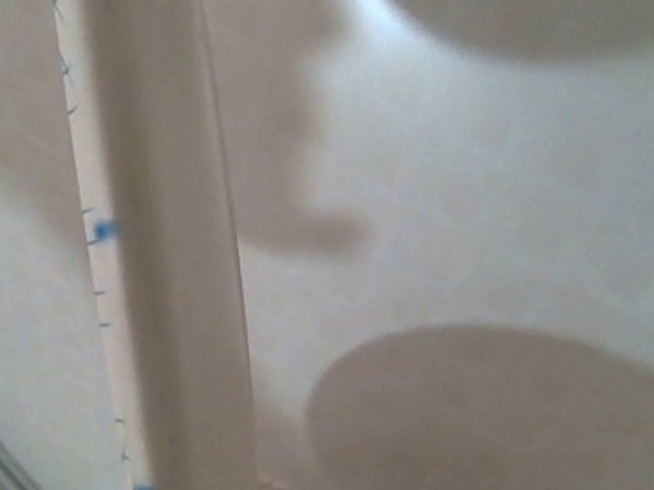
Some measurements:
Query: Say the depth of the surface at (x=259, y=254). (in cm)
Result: 48.4 centimeters, roughly.
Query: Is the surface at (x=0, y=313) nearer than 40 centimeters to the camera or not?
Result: no
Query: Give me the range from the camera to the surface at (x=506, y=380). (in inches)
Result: Roughly 18.2 inches from the viewpoint.
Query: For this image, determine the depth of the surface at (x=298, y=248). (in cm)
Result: Close to 46.6 centimeters.
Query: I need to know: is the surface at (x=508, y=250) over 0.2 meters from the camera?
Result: yes
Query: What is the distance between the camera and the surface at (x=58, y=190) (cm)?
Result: About 52.9 centimeters.
